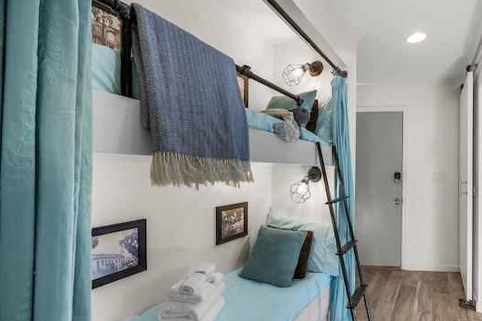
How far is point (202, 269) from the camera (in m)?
1.883
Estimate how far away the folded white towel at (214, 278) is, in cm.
181.5
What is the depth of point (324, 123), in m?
2.535
